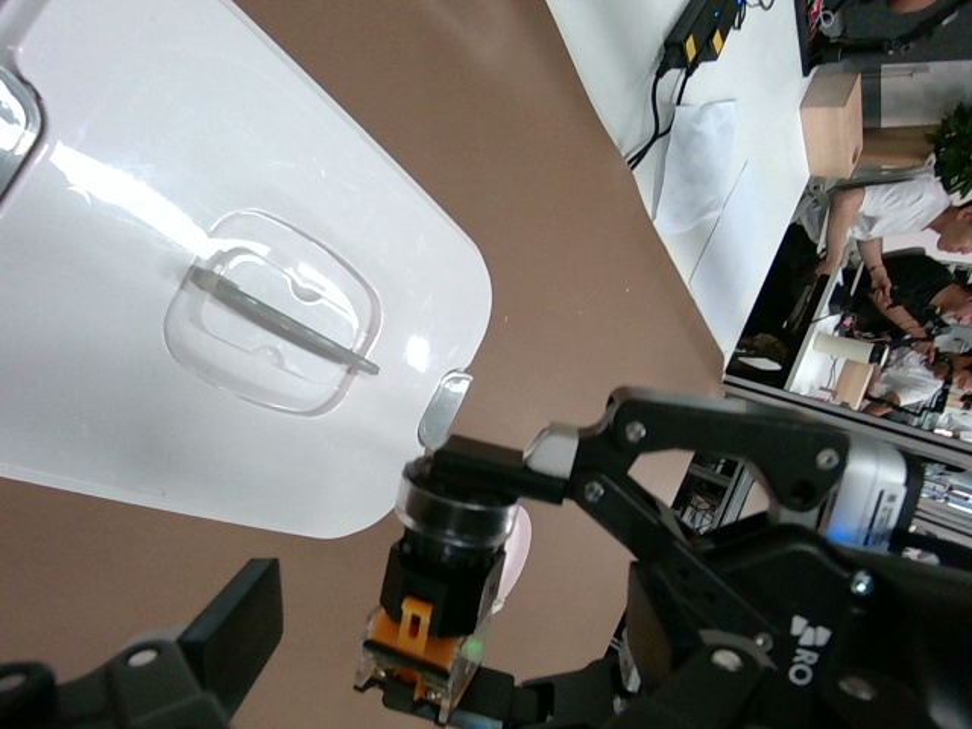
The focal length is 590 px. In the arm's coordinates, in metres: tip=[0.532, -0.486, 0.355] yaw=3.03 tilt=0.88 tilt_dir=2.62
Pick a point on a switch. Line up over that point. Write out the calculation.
Switch: pixel (445, 585)
Spot straight below the gripper: (165, 395)
Offset right in the image: about 0.011 m
Offset up in the image: about -0.014 m
Image right, in the arm's axes = (cos(yaw), sin(yaw)) = (cos(3.03), sin(3.03)) = (-0.994, 0.111)
Image up, in the arm's axes = (-sin(yaw), cos(yaw)) = (-0.111, -0.994)
Move = offset right * image right + offset up * image up = 0.011 * (-0.994, 0.111) + (-0.014) * (-0.111, -0.994) = (-0.009, 0.015) m
Goal = tip + move = (0.532, -0.486) + (-0.009, 0.015) = (0.523, -0.471) m
Length of the move = sqrt((-0.009)^2 + 0.015^2) = 0.017 m
Lined up already (within 0.02 m)? 0.017 < 0.02, so yes
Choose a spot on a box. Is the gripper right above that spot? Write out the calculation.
Box: pixel (181, 196)
Spot straight below the gripper: (165, 395)
Offset right in the image: about 0.028 m
Offset up in the image: about 0.093 m
Image right, in the arm's axes = (cos(yaw), sin(yaw)) = (cos(3.03), sin(3.03)) = (-0.994, 0.111)
Image up, in the arm's axes = (-sin(yaw), cos(yaw)) = (-0.111, -0.994)
Move = offset right * image right + offset up * image up = 0.028 * (-0.994, 0.111) + 0.093 * (-0.111, -0.994) = (-0.038, -0.089) m
Goal = tip + move = (0.532, -0.486) + (-0.038, -0.089) = (0.494, -0.575) m
Length of the move = sqrt((-0.038)^2 + (-0.089)^2) = 0.097 m
Lined up (within 0.02 m)? 0.097 >= 0.02, so no
